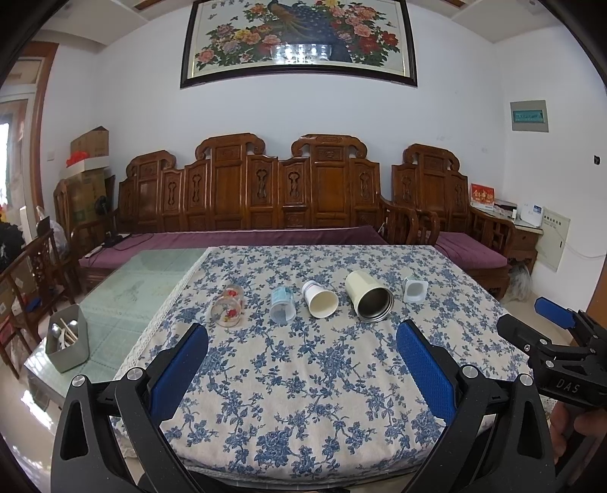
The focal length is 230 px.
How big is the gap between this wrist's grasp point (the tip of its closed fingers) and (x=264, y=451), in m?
0.26

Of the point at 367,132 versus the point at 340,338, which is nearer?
the point at 340,338

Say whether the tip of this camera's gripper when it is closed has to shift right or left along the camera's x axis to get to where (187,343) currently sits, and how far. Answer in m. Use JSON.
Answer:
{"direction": "left", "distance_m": 0.052}

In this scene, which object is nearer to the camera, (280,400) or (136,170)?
(280,400)

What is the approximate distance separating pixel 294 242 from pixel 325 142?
75.0 cm

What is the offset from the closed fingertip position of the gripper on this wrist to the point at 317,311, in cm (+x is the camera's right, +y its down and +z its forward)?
(3.3, 8.7, 39.3)

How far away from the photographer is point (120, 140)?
139.1 centimetres

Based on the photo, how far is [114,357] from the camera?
353 millimetres

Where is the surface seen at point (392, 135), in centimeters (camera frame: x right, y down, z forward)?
(65.7, -90.0, 146.6)

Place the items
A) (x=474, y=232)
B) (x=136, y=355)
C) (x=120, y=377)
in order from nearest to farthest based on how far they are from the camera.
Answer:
(x=120, y=377), (x=136, y=355), (x=474, y=232)

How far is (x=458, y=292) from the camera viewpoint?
606mm

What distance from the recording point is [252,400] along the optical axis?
323 mm

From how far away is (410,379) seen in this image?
35.0cm

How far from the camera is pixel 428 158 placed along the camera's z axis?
4.840 feet

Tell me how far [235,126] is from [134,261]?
1.17 m

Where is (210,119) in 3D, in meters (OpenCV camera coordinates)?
(-0.686, -1.025, 1.407)

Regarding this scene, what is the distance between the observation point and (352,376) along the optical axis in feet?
1.22

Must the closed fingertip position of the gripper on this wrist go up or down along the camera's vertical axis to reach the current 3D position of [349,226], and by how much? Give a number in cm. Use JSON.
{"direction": "up", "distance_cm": 24.6}

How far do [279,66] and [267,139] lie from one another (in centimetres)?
59.8

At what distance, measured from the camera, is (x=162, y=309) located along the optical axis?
53.1cm

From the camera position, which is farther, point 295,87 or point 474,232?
point 474,232

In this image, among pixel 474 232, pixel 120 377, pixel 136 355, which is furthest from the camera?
pixel 474 232

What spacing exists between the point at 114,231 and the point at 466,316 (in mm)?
2244

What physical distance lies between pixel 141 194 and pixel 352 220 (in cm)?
167.7

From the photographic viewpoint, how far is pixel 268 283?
0.68 meters

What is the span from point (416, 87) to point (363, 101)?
49.0 centimetres

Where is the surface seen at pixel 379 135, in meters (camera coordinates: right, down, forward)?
(0.561, -0.889, 1.472)
